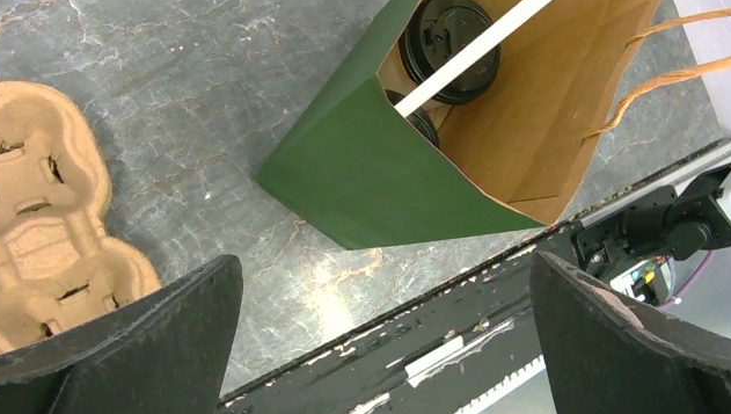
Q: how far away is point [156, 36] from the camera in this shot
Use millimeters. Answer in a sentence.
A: From the viewpoint of this photo, point [156, 36] is 437 mm away.
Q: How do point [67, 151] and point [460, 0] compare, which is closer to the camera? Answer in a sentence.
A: Between point [67, 151] and point [460, 0], the one more in the foreground is point [67, 151].
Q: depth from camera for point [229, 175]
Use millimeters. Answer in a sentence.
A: Point [229, 175] appears at a camera distance of 445 mm.
